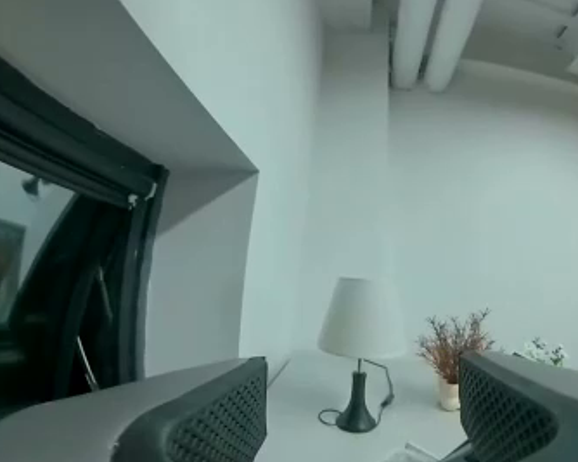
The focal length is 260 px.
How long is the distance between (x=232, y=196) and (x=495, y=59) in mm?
1825

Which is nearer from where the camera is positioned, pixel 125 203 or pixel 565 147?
pixel 125 203

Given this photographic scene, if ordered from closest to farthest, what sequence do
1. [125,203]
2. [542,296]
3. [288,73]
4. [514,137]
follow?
1. [125,203]
2. [288,73]
3. [542,296]
4. [514,137]

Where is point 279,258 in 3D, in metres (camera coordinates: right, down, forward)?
(-0.032, 0.090, 0.860)

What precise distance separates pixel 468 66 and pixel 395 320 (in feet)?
5.626

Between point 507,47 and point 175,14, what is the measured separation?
205.2cm

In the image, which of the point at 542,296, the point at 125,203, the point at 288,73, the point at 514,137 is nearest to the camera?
the point at 125,203

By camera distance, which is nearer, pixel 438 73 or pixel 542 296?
pixel 542 296

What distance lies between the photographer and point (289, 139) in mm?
880

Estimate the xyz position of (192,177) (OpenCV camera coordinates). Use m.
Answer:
(-0.259, -0.140, 0.694)

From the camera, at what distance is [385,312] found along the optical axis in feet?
1.686

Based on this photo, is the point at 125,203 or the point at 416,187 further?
the point at 416,187

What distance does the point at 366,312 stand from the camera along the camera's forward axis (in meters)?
0.515

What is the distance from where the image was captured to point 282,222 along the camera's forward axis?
34.58 inches

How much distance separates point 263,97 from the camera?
625 mm

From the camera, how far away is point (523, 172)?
1103 mm

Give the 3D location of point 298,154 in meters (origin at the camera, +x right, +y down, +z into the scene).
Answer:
(0.032, -0.303, 1.018)

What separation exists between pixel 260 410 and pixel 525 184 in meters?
1.707

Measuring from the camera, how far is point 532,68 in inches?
42.03

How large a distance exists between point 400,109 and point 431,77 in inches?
11.52

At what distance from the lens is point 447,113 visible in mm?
1294

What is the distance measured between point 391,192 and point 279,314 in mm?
866

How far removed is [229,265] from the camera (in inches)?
24.52
